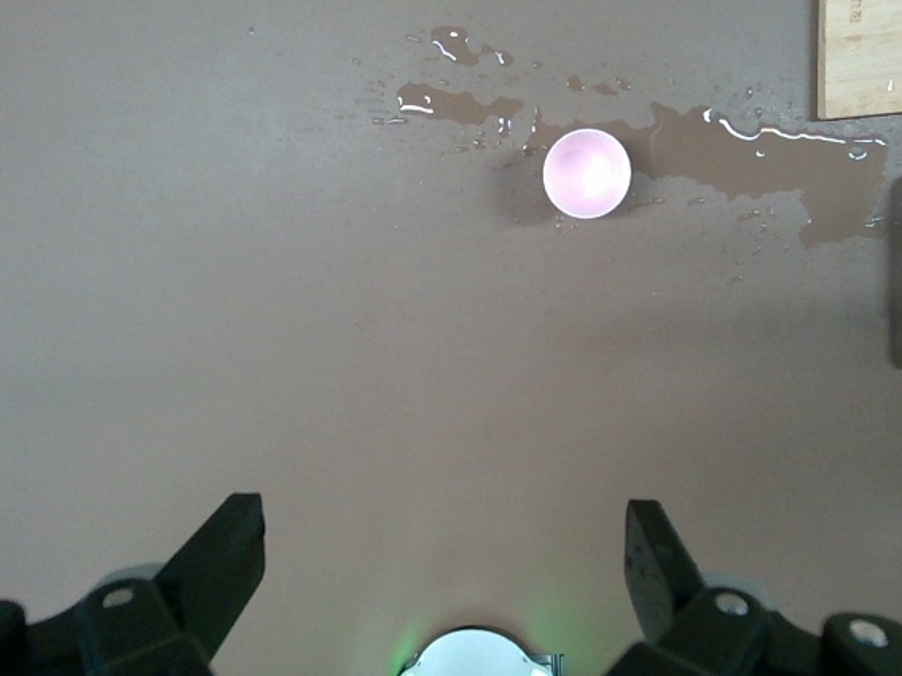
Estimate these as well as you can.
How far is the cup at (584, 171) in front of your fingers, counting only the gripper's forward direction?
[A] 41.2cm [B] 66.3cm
A
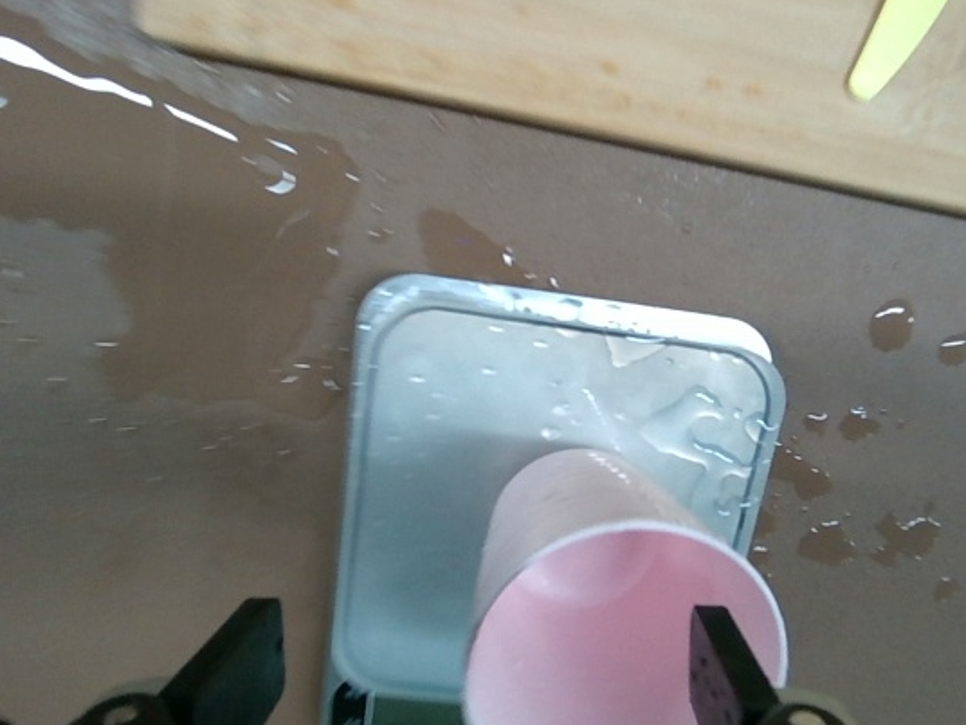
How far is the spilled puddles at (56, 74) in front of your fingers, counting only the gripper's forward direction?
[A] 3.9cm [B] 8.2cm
B
